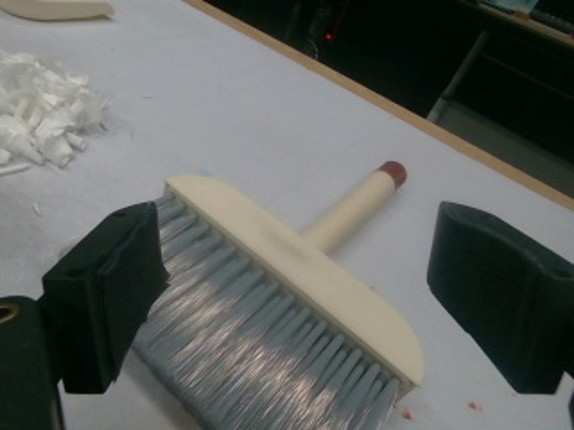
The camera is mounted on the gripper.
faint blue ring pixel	Can't see any faint blue ring
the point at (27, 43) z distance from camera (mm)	320
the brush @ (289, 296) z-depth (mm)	191
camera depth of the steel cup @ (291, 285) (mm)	Not in this picture
